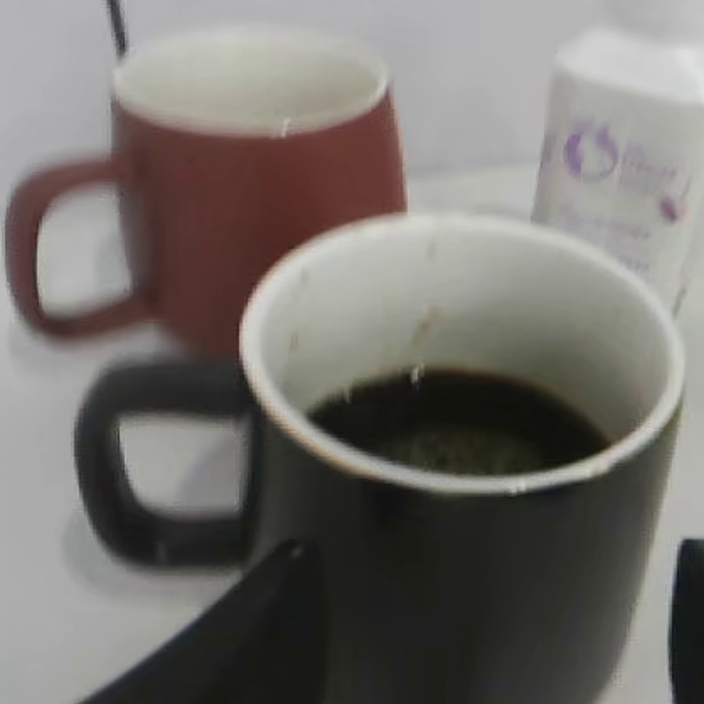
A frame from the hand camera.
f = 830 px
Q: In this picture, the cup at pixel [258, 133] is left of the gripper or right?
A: Left.
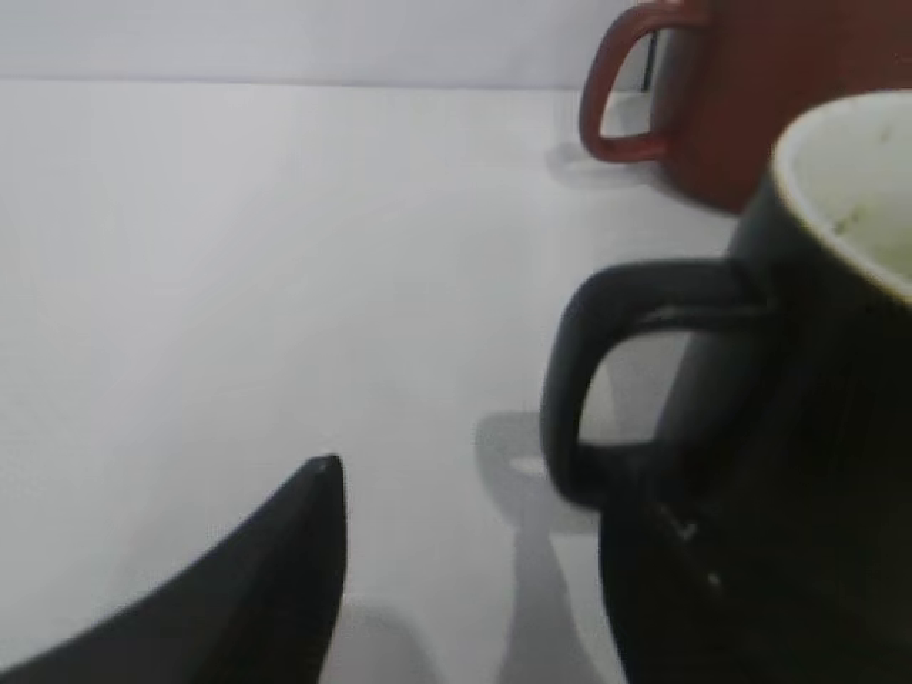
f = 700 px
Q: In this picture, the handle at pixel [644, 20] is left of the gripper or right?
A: Right.
